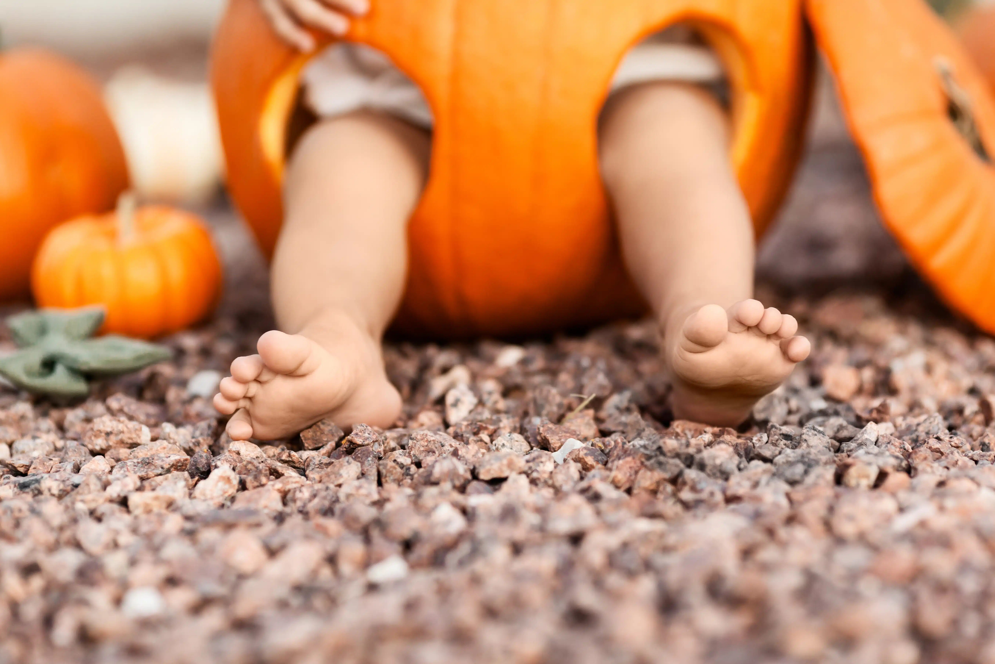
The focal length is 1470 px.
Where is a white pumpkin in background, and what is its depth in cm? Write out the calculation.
Pixel: (167, 135)
Edge pixels: (129, 67), (203, 203)
Size in the image = sqrt((203 - 129)^2 + (203 - 67)^2) = 155 px
Actual size ≈ 13.9 cm
Distance from the camera = focal length * actual size / size in the image = 1470 * 13.9 / 155 = 131.8 cm
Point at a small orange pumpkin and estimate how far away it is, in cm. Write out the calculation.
Pixel: (131, 268)
Edge pixels: (34, 264), (219, 274)
Size in the image = sqrt((219 - 34)^2 + (274 - 264)^2) = 185 px
Actual size ≈ 11.1 cm
Distance from the camera = focal length * actual size / size in the image = 1470 * 11.1 / 185 = 88.2 cm
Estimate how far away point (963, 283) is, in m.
0.803
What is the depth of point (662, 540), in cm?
58.6
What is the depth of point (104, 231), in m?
0.902
